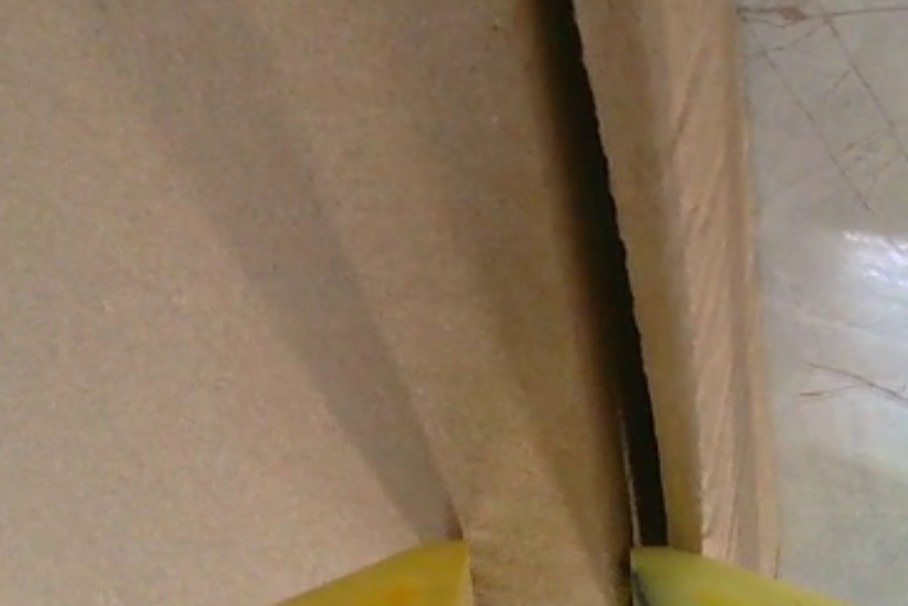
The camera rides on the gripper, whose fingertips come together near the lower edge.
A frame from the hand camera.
wrist-cam TCP alignment to the paper box at x=131, y=121:
5.0 centimeters left / 3.3 centimeters up.
remaining stroke from the gripper tips to the paper box at x=131, y=121:
4.0 centimeters.
